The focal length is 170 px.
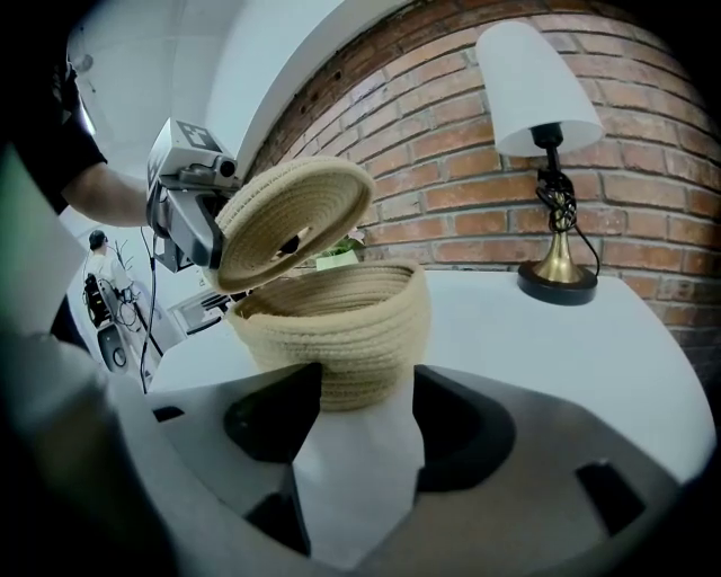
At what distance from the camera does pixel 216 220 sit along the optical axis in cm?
10.1

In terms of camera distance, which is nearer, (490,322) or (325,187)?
(325,187)

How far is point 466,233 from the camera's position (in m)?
0.324

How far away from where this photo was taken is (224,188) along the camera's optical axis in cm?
14.6

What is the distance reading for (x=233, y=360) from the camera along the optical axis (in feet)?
0.780

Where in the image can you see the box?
[337, 328]

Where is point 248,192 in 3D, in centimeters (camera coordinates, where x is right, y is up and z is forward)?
(-7.9, 6.3, 9.5)

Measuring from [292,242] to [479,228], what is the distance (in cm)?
34.7

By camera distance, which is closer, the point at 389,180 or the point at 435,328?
the point at 435,328

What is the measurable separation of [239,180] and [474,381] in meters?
0.287

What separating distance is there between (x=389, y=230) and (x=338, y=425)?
1.420ft

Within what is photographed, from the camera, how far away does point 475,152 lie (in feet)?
0.803

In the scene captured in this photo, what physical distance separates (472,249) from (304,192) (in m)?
0.348

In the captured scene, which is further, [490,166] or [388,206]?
[388,206]

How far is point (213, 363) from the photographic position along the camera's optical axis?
23.8 centimetres

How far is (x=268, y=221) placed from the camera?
131 millimetres

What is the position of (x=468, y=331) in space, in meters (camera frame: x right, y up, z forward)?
(0.123, -0.056, 0.180)

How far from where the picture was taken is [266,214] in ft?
0.399
